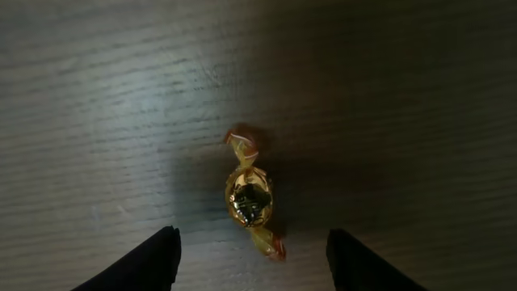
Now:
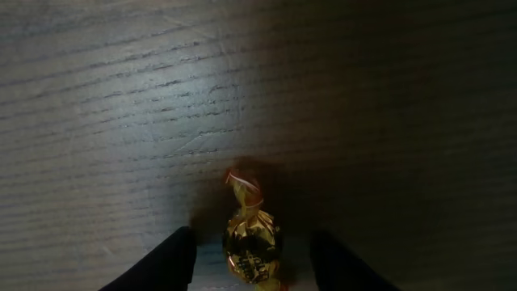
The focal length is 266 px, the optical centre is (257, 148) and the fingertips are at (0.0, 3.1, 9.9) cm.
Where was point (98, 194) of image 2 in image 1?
[116, 158]
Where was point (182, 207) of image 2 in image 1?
[187, 169]
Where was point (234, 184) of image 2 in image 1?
[233, 144]
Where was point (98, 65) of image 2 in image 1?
[120, 46]
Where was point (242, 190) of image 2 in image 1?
[241, 146]
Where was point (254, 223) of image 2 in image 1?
[251, 175]
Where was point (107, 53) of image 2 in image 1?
[127, 36]
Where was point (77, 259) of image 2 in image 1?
[96, 217]
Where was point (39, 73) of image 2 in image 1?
[68, 51]
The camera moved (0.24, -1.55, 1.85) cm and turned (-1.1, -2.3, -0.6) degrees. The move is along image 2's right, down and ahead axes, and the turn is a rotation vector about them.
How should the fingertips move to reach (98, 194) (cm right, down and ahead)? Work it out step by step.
In image 1: (116, 158)
Lens distortion: small
Without the rotation = (116, 158) rotated by (1.1, 2.3, 0.6) degrees = (129, 151)
Parallax in y = 151 - 194 = -43 px
Pixels from centre = 151 - 148 = 3 px
Depth = (focal length * move down - pixels from centre * move ahead) / parallax = (266 * (-1.55) - 3 * 1.85) / (-43) = (-412.3 - 5.55) / (-43) = -417.85 / (-43) = 9.7 cm
Right of the camera = (x - centre x) * depth / focal length = (98 - 257) * 9.7 / 266 = -5.8 cm
Down from the camera = (y - centre y) * depth / focal length = (194 - 148) * 9.7 / 266 = 1.7 cm
From the fingertips = (right, down, depth) - fingertips = (-5.8, 1.7, 9.7) - (0.0, 3.1, 9.9) = (-5.8, -1.4, -0.2) cm
Between the fingers? no
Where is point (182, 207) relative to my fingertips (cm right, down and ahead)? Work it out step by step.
In image 1: (187, 169)
Lens distortion: small
Without the rotation = (187, 169) rotated by (1.1, 2.3, 0.6) degrees = (198, 163)
Parallax in y = 163 - 207 = -44 px
Pixels from centre = 163 - 148 = 15 px
Depth = (focal length * move down - pixels from centre * move ahead) / parallax = (266 * (-1.55) - 15 * 1.85) / (-44) = (-412.3 - 27.75) / (-44) = -440.05 / (-44) = 10.0 cm
Right of the camera = (x - centre x) * depth / focal length = (182 - 257) * 10.0 / 266 = -2.8 cm
Down from the camera = (y - centre y) * depth / focal length = (207 - 148) * 10.0 / 266 = 2.2 cm
From the fingertips = (right, down, depth) - fingertips = (-2.8, 2.2, 10.0) - (0.0, 3.1, 9.9) = (-2.8, -0.9, 0.1) cm
Between the fingers? maybe
